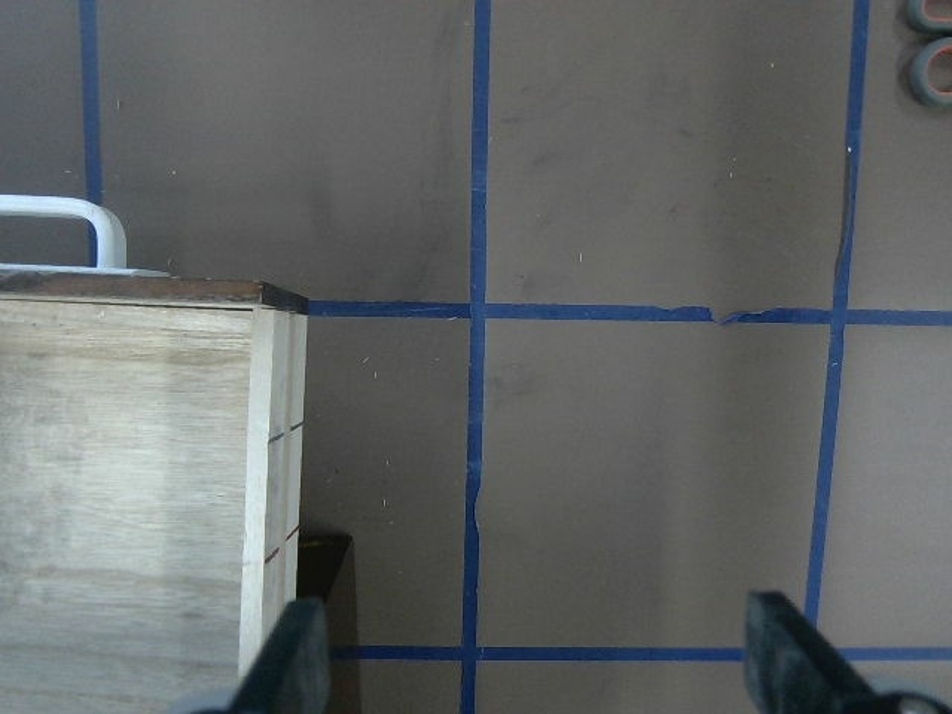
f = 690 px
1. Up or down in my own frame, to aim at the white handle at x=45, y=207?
Up
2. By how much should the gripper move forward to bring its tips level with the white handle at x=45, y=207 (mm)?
148 mm
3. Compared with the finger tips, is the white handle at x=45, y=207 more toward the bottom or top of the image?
Top
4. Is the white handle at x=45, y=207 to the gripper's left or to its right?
Left
